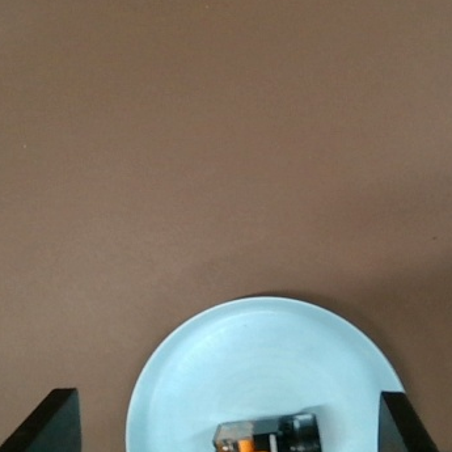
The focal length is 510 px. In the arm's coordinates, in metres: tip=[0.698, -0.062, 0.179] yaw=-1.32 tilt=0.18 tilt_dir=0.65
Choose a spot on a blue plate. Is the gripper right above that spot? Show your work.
Blue plate: pixel (254, 358)
Spot straight below the gripper: (265, 341)
Gap right in the picture ≈ -0.007 m
Gap up in the picture ≈ -0.012 m
Picture right, in the arm's axes = (cos(yaw), sin(yaw)) = (cos(-1.32), sin(-1.32)) = (0.248, -0.969)
Picture up, in the arm's axes = (-sin(yaw), cos(yaw)) = (0.969, 0.248)
Move = gap right · picture right + gap up · picture up = -0.007 · (0.248, -0.969) + (-0.012) · (0.969, 0.248) = (-0.013, 0.004) m
Target = tip + move = (0.698, -0.062) + (-0.013, 0.004) = (0.685, -0.058) m
Distance to move = √((-0.013)² + 0.004²) = 0.014 m
Lined up (within 0.02 m)? 0.014 < 0.02, so yes
